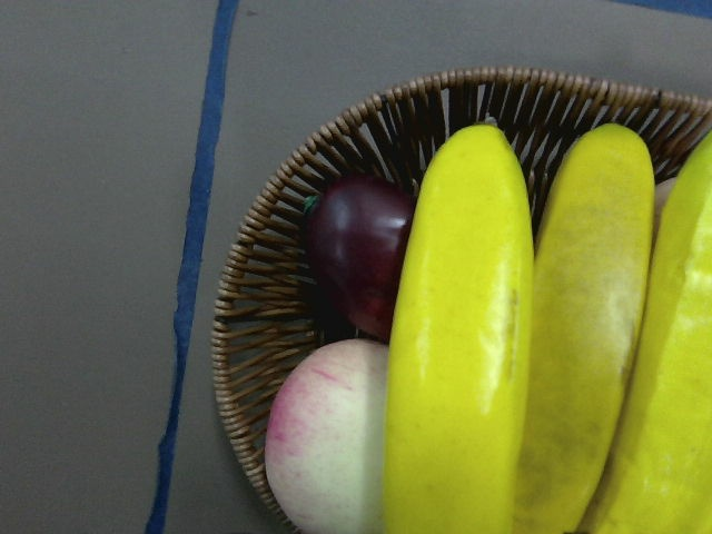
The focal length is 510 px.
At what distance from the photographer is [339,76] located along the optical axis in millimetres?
244

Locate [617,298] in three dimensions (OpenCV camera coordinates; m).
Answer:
(0.082, 0.011, 0.162)

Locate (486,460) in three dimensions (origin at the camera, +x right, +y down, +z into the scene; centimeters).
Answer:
(3.6, 5.4, 14.2)

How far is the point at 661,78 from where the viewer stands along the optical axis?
24.3 centimetres

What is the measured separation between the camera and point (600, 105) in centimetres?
20.4

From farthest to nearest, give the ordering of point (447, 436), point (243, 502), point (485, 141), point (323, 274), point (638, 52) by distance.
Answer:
1. point (243, 502)
2. point (638, 52)
3. point (323, 274)
4. point (485, 141)
5. point (447, 436)

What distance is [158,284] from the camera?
0.256 m

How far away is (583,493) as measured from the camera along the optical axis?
0.515ft

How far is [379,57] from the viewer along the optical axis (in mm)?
243

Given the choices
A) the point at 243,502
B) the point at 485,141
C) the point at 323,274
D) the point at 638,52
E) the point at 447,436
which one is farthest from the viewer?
the point at 243,502

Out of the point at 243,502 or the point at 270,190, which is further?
the point at 243,502

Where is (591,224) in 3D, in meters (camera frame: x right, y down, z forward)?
(0.079, -0.014, 0.173)

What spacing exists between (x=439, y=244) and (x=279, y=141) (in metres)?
0.123

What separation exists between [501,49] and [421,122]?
0.215 feet

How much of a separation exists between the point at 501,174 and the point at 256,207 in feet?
0.317

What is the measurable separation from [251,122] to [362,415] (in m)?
0.147

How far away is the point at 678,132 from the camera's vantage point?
211 mm

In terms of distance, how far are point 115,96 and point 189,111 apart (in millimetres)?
36

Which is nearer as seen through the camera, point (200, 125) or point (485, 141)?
point (485, 141)

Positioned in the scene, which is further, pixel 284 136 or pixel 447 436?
pixel 284 136

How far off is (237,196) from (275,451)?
4.77 inches

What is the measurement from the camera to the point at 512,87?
20.2cm

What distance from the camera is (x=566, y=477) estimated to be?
0.519 ft
